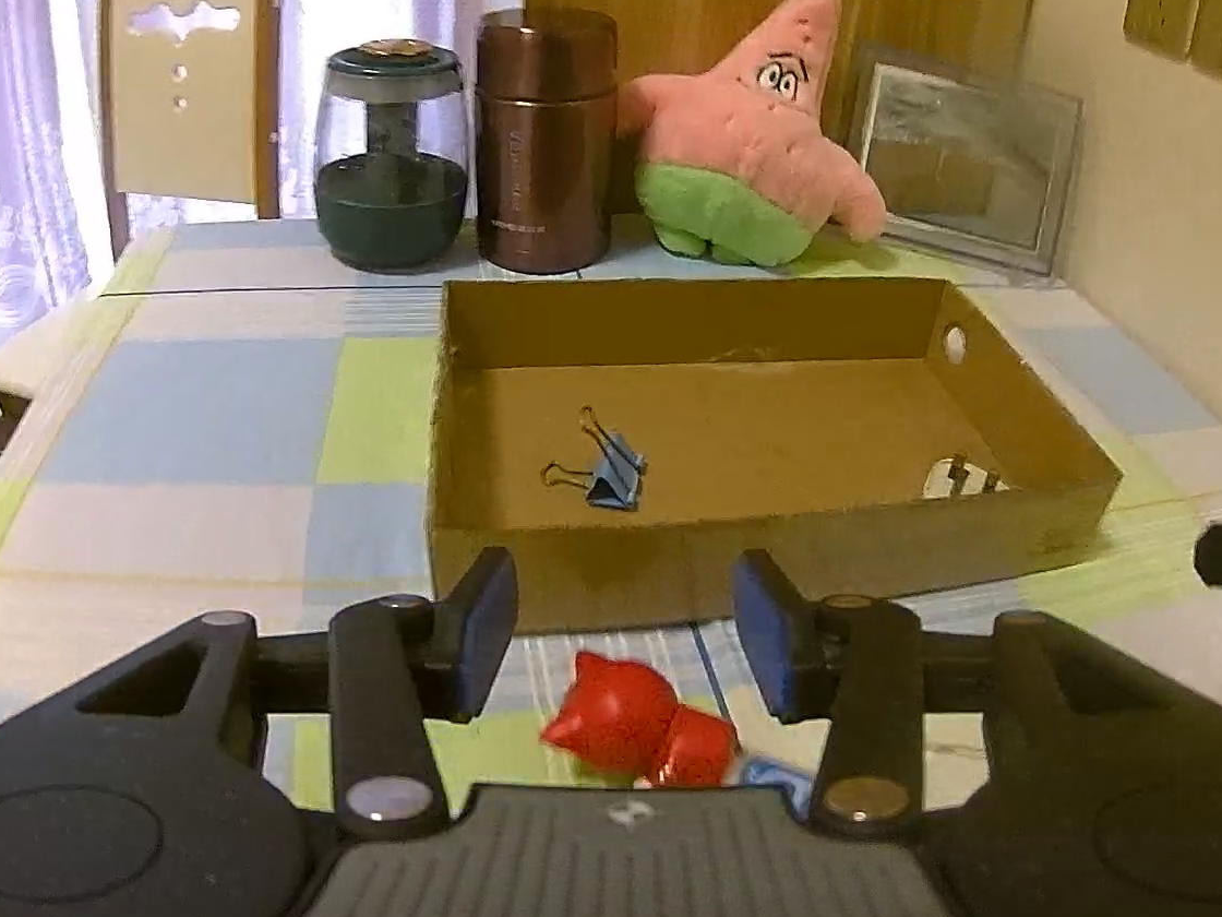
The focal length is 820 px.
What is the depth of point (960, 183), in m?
0.691
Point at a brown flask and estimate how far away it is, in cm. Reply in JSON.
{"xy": [544, 64], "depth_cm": 55.3}
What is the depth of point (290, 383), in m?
0.472
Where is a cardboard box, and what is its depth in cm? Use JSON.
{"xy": [793, 415], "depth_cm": 49.1}
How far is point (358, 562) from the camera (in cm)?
36.3
